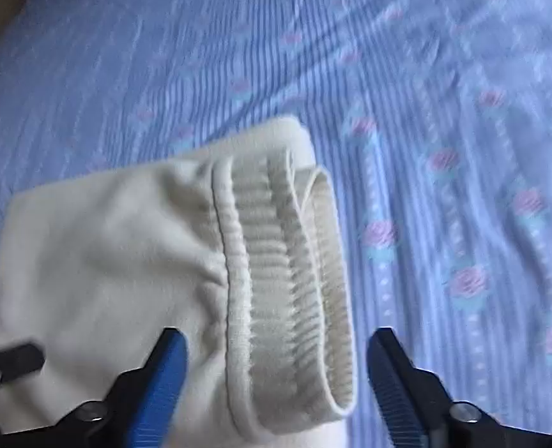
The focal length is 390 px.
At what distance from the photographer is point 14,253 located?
28.2 centimetres

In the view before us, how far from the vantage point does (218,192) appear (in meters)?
0.216

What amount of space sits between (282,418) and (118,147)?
0.307m

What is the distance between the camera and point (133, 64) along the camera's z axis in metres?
0.429

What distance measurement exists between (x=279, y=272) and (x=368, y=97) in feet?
0.550

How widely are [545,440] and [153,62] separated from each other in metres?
0.468

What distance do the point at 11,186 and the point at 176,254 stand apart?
35.6cm

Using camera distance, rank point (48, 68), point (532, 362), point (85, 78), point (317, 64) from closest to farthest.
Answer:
point (532, 362) → point (317, 64) → point (85, 78) → point (48, 68)

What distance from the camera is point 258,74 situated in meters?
0.343

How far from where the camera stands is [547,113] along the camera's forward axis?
229mm

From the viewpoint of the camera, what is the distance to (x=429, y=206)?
0.236 metres

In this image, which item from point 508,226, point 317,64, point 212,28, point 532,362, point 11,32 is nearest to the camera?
point 532,362

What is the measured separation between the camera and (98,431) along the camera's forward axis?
0.069 metres

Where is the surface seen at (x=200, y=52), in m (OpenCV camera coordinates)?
(-0.081, -0.184, 0.389)

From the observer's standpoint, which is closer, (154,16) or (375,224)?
(375,224)

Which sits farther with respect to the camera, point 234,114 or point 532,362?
point 234,114

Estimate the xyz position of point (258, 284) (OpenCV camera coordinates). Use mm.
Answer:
(-9, 31, 198)

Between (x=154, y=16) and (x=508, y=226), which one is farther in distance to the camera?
(x=154, y=16)

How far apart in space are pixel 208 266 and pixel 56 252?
140 mm

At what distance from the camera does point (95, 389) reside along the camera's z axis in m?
0.205

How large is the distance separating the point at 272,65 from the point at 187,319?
0.246 metres

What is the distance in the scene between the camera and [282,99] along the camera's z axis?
31.6cm

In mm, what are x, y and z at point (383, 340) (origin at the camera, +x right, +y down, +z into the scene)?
(29, 32, 102)
